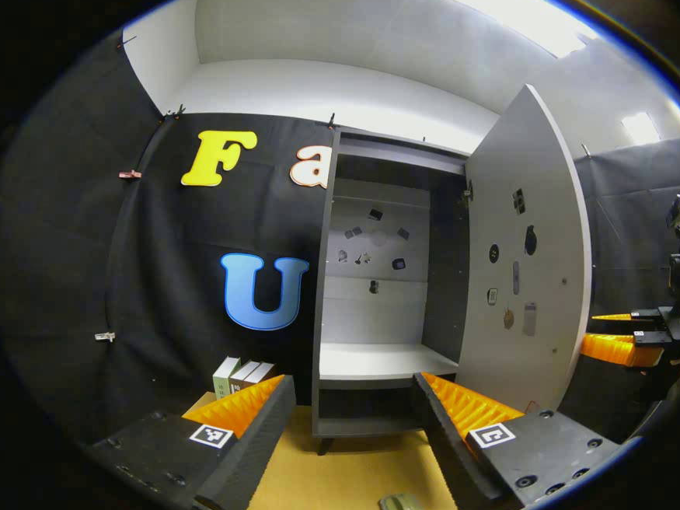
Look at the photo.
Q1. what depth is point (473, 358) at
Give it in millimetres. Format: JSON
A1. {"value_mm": 469}

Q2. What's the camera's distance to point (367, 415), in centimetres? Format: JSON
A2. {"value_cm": 53.9}

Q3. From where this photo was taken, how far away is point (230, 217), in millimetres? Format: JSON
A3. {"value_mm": 810}

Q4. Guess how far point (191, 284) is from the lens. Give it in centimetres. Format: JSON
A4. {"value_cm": 74.8}

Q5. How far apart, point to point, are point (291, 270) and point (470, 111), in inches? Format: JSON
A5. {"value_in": 62.2}

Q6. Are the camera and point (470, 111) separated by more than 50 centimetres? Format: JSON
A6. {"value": true}

